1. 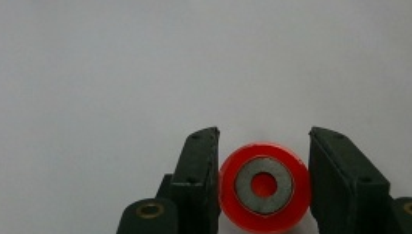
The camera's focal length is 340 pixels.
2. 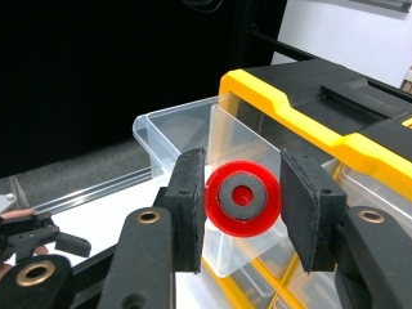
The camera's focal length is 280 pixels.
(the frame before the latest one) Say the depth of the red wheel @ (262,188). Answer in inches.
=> Depth: 3.6 inches.
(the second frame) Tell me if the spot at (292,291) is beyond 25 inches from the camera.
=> no
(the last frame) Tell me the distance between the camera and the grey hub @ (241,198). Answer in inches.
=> Close to 4.4 inches.
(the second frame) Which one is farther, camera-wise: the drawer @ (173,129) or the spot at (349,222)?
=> the drawer @ (173,129)
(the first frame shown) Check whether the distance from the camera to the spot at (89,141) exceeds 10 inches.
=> no
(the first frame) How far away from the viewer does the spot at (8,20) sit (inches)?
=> Roughly 7.1 inches from the viewpoint.
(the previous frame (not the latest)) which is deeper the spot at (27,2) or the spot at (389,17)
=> The spot at (27,2) is the more distant one.
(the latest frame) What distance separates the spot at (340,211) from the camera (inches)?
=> The camera is 2.9 inches from the spot at (340,211).
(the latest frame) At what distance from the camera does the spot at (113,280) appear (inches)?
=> The depth is 2.0 inches.
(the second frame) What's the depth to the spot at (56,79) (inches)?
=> 47.8 inches or so.
